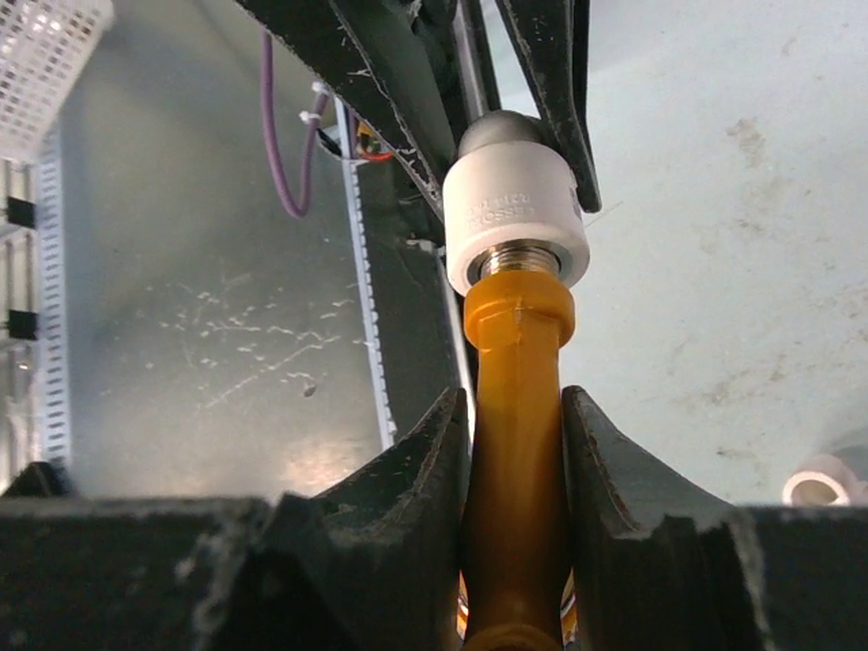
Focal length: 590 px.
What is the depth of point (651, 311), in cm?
39.9
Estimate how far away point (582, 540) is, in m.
0.090
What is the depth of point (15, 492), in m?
0.538
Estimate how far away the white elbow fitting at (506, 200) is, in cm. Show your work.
True size: about 3.5 cm
Edge pixels: (443, 206), (576, 194)
Size in the image = sqrt((576 - 443)^2 + (206 - 194)^2) = 134 px
Distance from the camera = focal length * true size / size in the image = 590 * 3.5 / 134 = 15.4 cm
